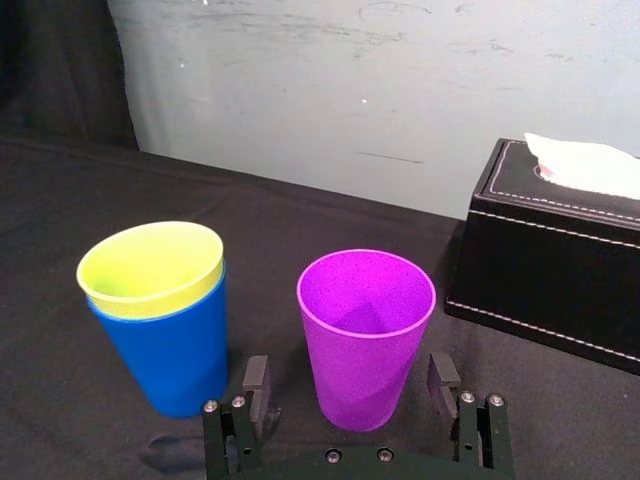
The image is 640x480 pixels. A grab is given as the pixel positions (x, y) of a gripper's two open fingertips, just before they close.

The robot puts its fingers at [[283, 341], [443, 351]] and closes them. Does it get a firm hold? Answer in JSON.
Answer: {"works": true}

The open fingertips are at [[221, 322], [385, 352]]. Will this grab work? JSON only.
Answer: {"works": false, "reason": "blocked"}

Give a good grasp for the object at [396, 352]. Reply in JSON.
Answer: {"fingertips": [[279, 323], [448, 341]]}

